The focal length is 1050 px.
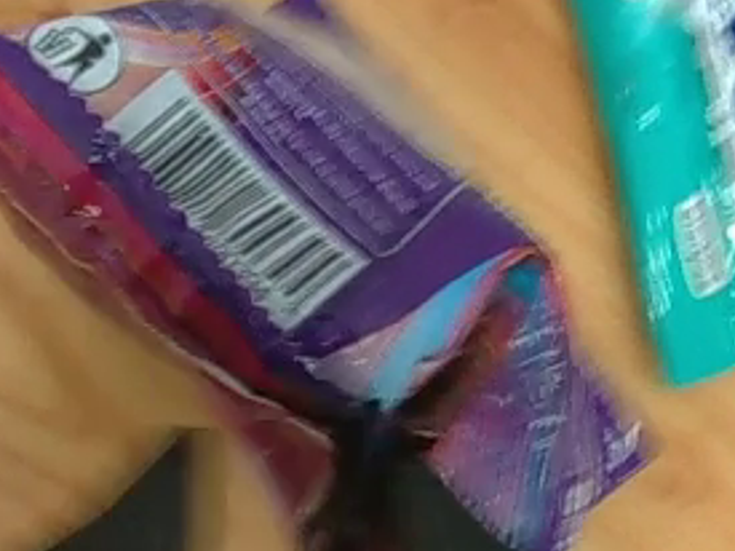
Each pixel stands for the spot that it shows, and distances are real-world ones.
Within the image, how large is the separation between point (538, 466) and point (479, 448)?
0.44 inches

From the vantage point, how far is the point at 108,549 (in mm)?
97

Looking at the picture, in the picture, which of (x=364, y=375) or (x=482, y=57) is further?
(x=482, y=57)

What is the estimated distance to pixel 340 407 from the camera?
0.13 metres

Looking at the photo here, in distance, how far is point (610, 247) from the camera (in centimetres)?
26.1

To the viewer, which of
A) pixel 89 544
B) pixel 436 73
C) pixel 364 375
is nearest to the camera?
pixel 89 544

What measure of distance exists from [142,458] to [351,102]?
108mm

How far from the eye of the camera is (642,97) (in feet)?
0.83

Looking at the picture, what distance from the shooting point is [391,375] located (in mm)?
127

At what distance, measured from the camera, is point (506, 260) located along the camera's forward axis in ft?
0.44

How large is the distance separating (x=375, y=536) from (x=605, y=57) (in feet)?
0.53

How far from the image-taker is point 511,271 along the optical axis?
0.14 m

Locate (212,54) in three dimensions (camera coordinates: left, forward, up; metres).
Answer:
(0.020, 0.137, 0.029)

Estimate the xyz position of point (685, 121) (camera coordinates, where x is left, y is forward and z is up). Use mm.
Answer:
(-74, 252, 36)

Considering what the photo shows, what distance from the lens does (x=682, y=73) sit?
9.91 inches

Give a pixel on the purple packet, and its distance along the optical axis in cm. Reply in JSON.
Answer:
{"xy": [284, 284], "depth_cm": 12.5}

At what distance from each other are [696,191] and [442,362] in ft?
0.47
